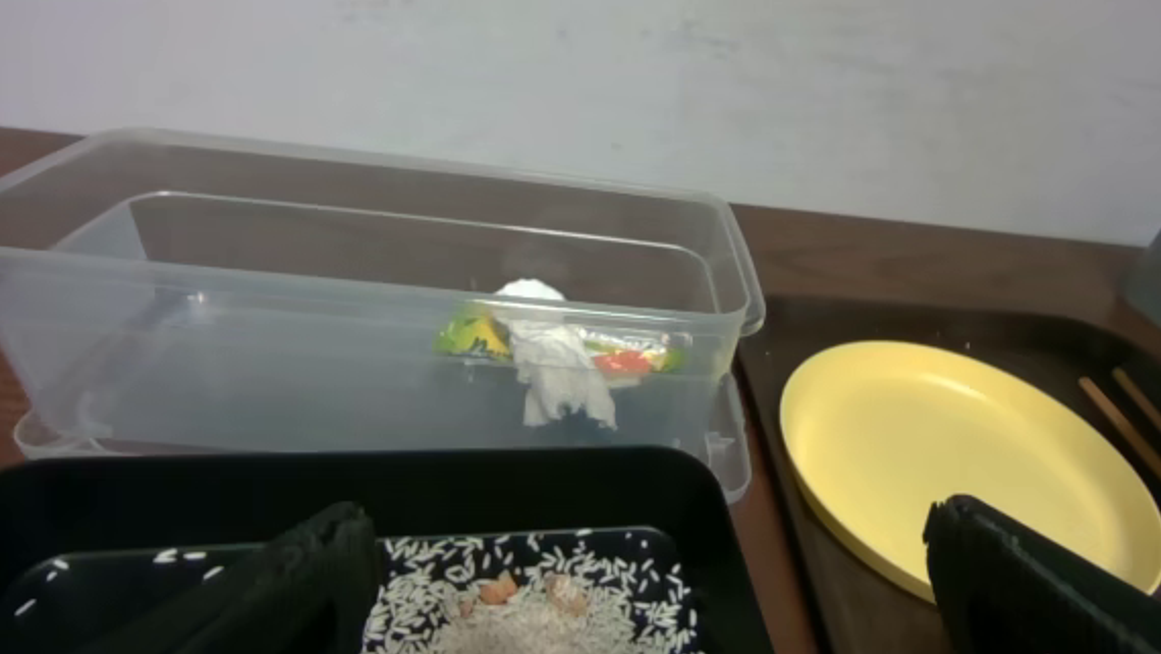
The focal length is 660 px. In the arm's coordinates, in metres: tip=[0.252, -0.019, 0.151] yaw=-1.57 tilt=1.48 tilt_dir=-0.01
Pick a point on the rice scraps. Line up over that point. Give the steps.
Rice scraps: at (534, 616)
Going straight down, the gripper lands: below the image
Offset right in the image: about -0.017 m
Offset up in the image: about 0.083 m
Image right, in the arm's axes = (cos(yaw), sin(yaw)) = (cos(-1.57), sin(-1.57)) = (0.001, -1.000)
Image up, in the arm's axes = (-sin(yaw), cos(yaw)) = (1.000, 0.001)
Move = offset right * image right + offset up * image up = -0.017 * (0.001, -1.000) + 0.083 * (1.000, 0.001) = (0.083, 0.017) m
Target = tip + move = (0.252, -0.019) + (0.083, 0.017) = (0.335, -0.002) m
Distance to move = sqrt(0.083^2 + 0.017^2) = 0.085 m
Lined up before moving (within 0.02 m)? 0.085 >= 0.02, so no
